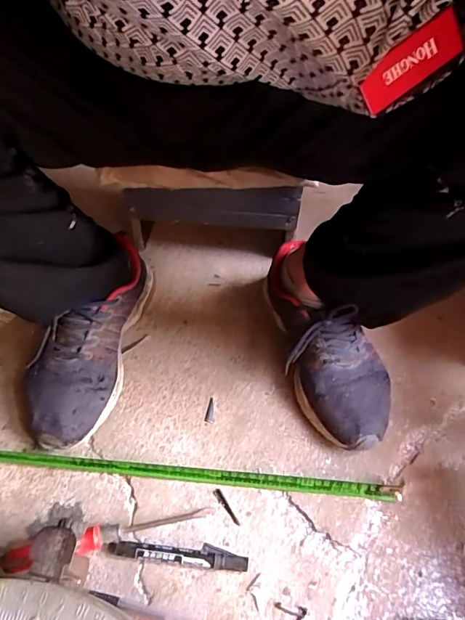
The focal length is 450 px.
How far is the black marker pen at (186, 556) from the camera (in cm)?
43.9
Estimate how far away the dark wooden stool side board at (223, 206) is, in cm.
64.1
